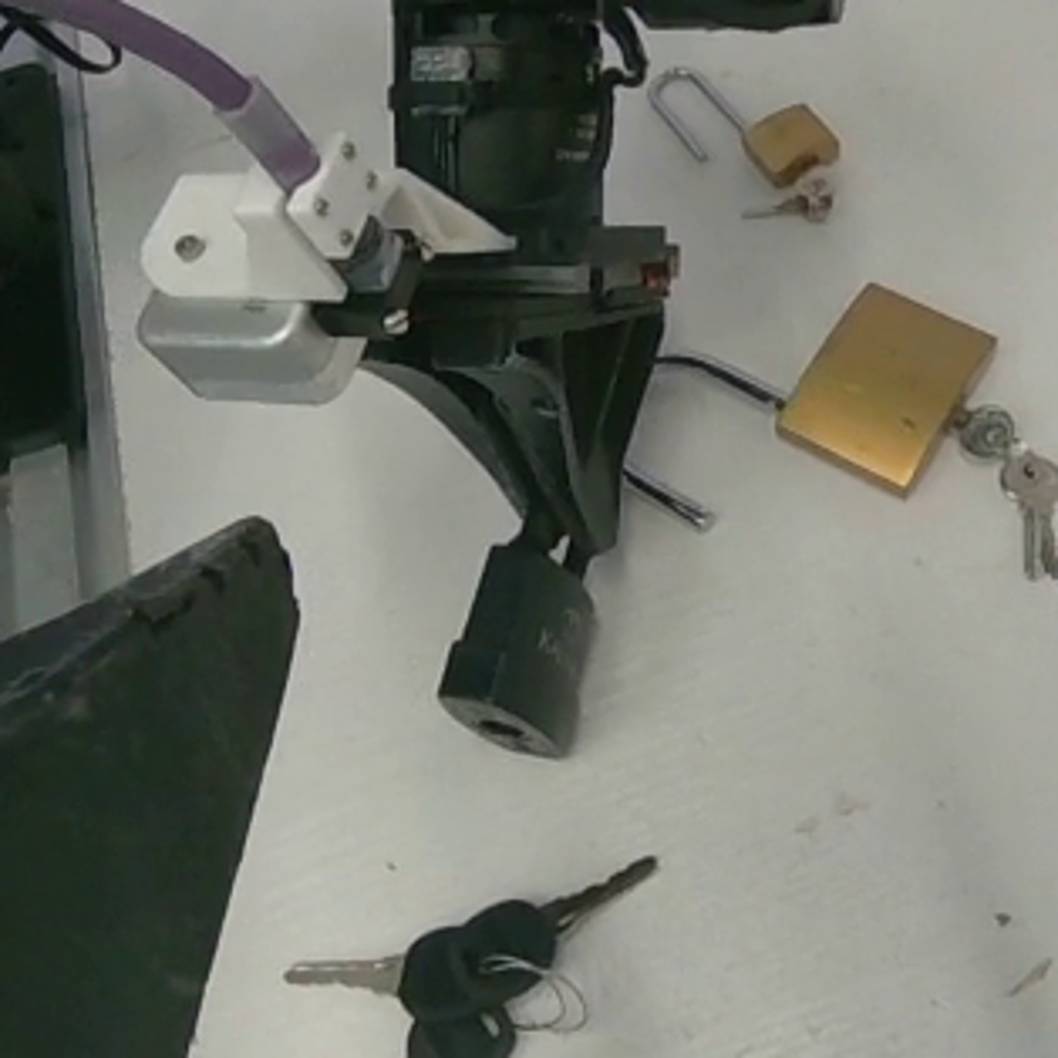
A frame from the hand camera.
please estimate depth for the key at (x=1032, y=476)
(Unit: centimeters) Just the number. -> 43.5
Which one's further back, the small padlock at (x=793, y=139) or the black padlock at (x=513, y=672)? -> small padlock
